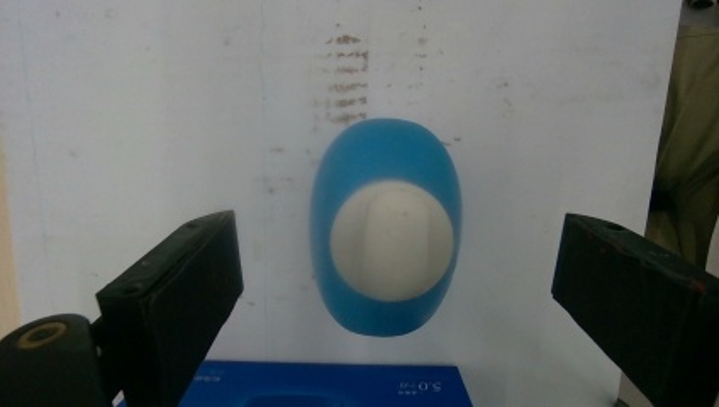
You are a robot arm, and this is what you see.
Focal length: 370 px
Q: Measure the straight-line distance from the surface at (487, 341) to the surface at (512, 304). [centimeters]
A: 3.9 centimeters
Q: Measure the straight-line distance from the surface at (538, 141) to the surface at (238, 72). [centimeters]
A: 24.4 centimeters
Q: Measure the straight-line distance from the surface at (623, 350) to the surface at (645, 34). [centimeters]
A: 32.2 centimeters
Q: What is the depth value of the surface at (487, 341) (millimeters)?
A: 315 millimeters
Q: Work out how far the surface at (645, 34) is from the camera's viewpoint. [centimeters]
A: 29.0 centimeters
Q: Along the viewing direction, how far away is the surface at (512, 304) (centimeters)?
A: 31.2 centimeters
